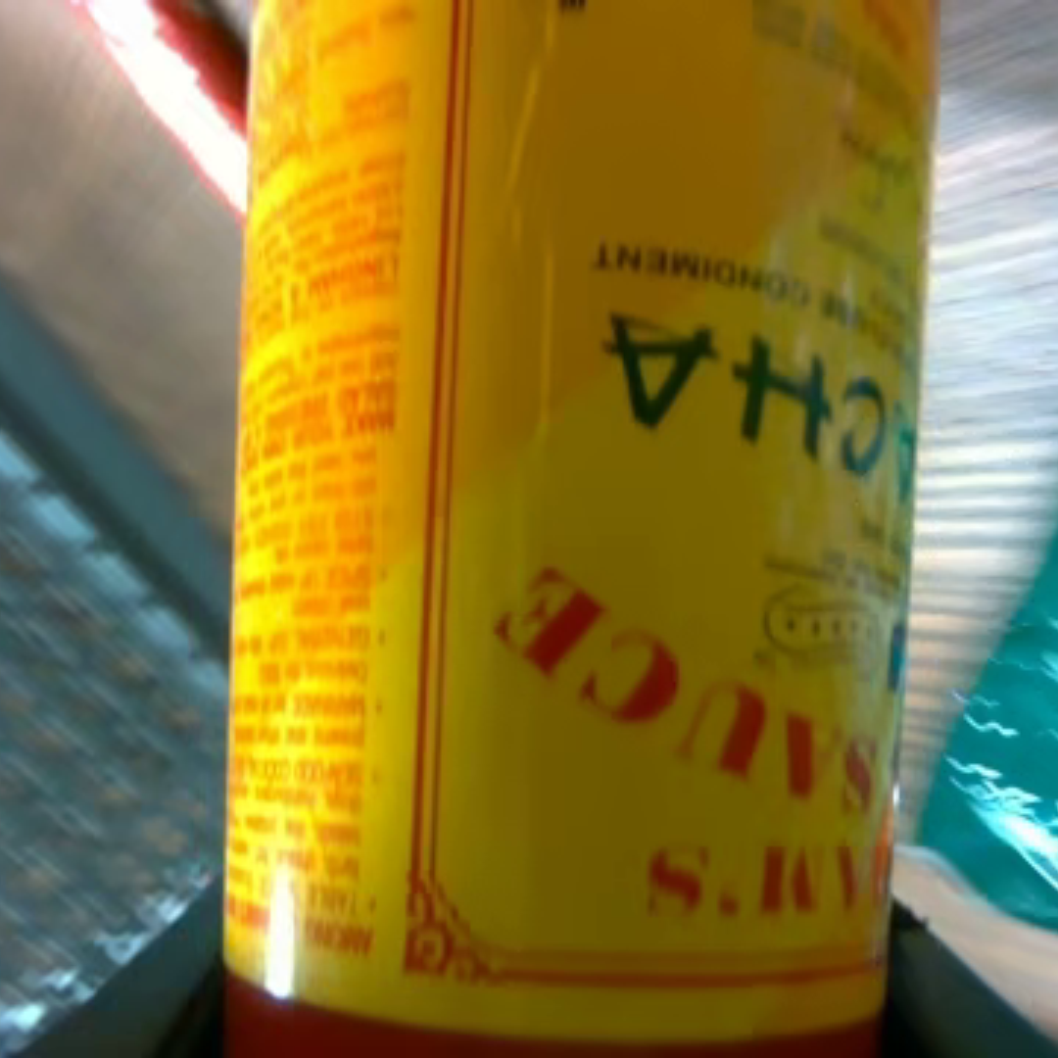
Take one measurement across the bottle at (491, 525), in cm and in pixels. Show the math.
True size ≈ 4.9 cm
Opposite edges: (239, 519), (908, 536)
Size in the image = √((908 - 239)² + (536 - 519)²) = 669 px
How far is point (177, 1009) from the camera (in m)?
0.061
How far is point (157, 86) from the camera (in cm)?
20.7
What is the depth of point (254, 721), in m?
0.068
